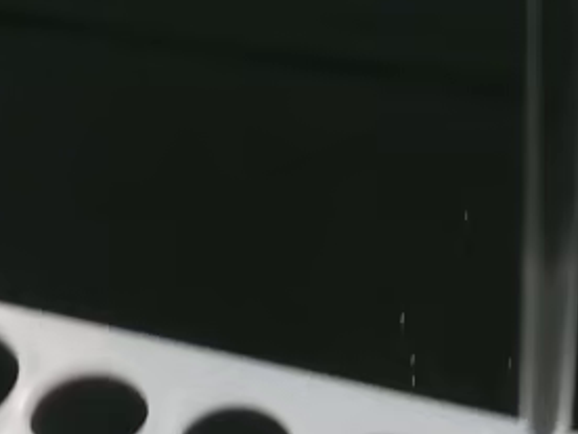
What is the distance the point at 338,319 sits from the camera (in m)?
0.377

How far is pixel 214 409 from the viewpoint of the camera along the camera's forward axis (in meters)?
0.239

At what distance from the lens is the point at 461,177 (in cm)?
42.7

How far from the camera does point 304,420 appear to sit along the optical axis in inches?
9.29

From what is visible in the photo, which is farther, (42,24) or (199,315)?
(42,24)

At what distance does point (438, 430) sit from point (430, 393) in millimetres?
124

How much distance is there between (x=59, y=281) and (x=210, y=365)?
0.149 meters

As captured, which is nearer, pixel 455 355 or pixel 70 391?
pixel 70 391

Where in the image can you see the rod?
(556,156)

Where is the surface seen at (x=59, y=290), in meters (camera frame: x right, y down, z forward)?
(-0.067, 0.022, 0.382)

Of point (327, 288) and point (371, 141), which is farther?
point (371, 141)

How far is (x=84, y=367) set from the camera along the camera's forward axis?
0.245m

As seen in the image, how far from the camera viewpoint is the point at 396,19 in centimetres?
49.2

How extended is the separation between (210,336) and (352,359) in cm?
4.2

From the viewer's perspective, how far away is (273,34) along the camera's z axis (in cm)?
48.2

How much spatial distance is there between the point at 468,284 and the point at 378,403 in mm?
156

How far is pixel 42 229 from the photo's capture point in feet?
1.316

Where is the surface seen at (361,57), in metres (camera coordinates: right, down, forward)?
(0.027, -0.058, 0.474)
